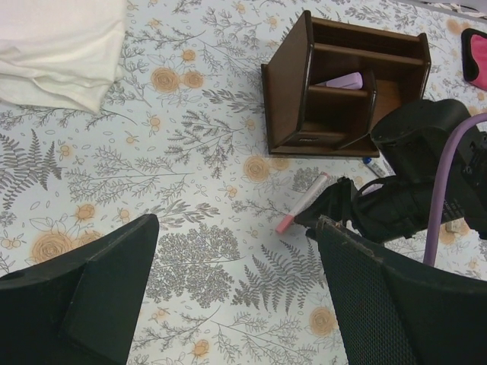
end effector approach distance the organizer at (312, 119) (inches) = 11
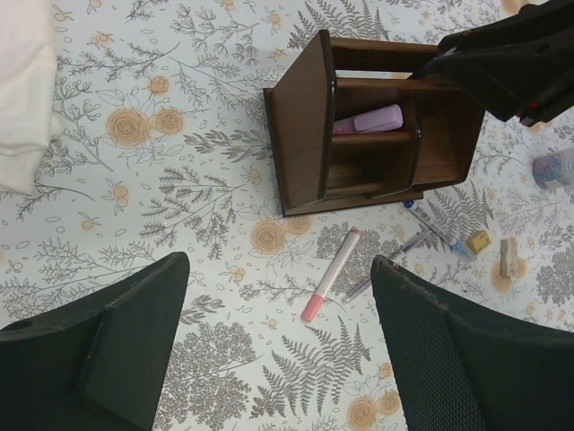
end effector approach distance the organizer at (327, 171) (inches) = 6
